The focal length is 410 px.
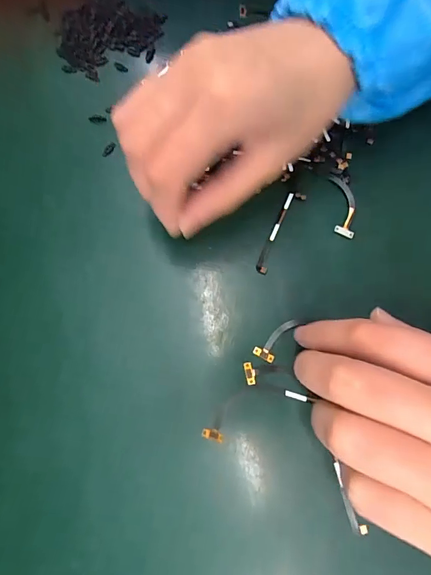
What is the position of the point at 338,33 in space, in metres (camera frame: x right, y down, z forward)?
(0.056, -0.114, 0.172)

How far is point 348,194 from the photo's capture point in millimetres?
226

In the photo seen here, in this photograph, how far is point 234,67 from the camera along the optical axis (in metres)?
0.150

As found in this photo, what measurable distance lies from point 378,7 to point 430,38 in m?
0.029

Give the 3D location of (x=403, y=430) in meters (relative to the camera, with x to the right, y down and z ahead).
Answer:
(0.064, 0.047, 0.134)

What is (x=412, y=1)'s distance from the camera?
0.167m

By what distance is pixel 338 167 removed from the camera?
0.762 ft

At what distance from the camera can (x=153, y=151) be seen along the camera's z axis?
16.7 centimetres

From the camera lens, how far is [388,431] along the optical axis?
0.135 m

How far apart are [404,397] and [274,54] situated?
0.140 m

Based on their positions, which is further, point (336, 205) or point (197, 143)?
point (336, 205)

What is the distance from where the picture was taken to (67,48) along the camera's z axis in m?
0.267

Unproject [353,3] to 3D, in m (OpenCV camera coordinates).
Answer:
(0.062, -0.126, 0.170)

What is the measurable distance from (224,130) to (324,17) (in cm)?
7.4

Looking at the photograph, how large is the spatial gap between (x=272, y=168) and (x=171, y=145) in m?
0.050

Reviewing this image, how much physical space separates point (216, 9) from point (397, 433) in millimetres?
289

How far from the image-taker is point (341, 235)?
22.1cm

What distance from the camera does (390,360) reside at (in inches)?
5.82

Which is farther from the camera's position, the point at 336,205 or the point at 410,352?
the point at 336,205

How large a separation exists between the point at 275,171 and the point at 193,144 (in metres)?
0.044
